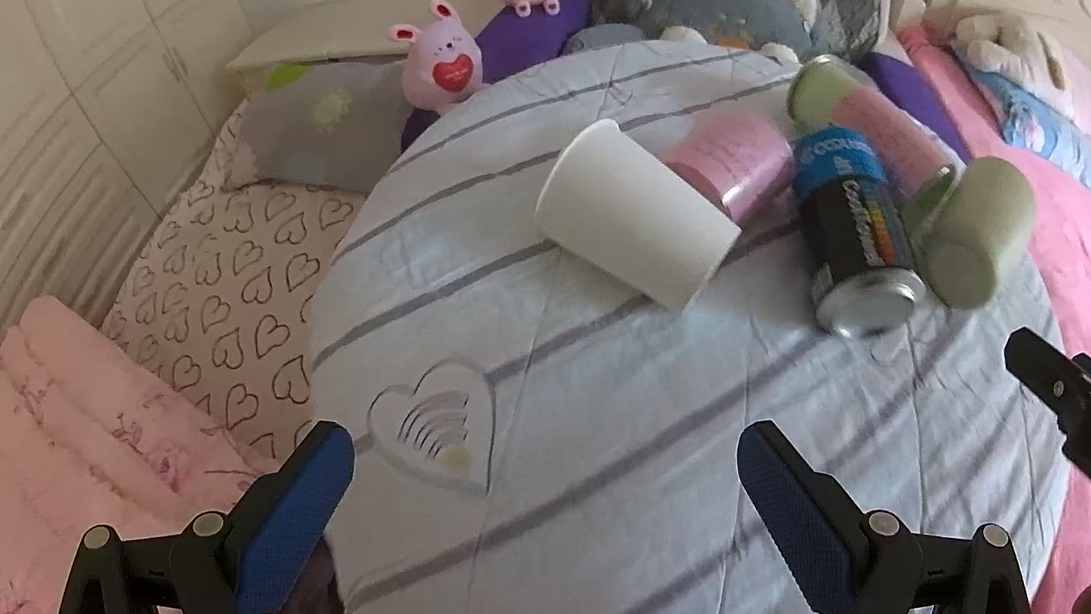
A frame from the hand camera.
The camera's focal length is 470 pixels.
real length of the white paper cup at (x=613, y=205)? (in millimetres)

88 mm

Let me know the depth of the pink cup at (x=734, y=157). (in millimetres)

224 mm

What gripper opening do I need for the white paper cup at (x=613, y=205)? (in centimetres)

5.8 cm

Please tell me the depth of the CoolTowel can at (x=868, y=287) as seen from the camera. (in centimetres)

17.8 cm

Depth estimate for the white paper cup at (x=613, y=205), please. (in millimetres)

206 mm

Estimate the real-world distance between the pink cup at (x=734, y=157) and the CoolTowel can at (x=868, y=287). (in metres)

0.097 m

